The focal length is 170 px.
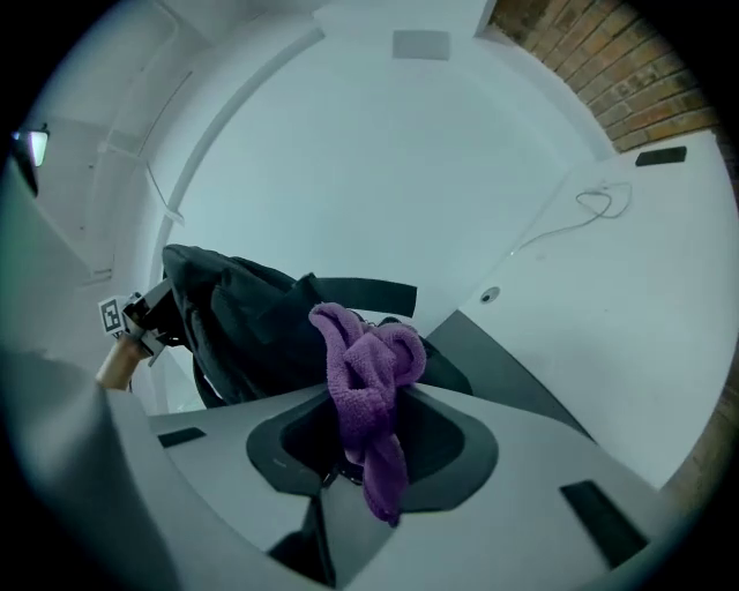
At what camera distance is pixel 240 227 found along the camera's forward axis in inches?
23.22

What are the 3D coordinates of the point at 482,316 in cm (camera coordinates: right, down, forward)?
(29.5, 5.2, 42.6)

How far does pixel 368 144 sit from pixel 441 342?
27.53 inches

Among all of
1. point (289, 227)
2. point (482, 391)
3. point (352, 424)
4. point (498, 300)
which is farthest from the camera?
point (289, 227)

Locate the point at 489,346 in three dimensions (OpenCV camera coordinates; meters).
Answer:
(0.254, 0.109, 0.335)

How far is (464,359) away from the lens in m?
0.373

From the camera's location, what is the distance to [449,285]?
56.2 cm

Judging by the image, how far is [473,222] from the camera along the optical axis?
0.505 metres

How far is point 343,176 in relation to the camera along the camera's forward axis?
52.0 cm

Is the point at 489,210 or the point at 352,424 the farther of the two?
the point at 489,210

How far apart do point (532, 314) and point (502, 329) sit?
2.87 inches

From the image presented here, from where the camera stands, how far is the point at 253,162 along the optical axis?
52.3cm

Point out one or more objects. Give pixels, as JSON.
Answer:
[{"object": "cloth", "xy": [370, 369]}, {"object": "backpack", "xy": [244, 318]}]

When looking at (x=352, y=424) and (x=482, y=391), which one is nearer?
(x=352, y=424)

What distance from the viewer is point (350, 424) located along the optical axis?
0.086 metres

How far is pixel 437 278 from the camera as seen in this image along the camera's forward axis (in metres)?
0.563

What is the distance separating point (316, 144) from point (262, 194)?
27.9 cm

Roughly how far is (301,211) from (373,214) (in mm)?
258
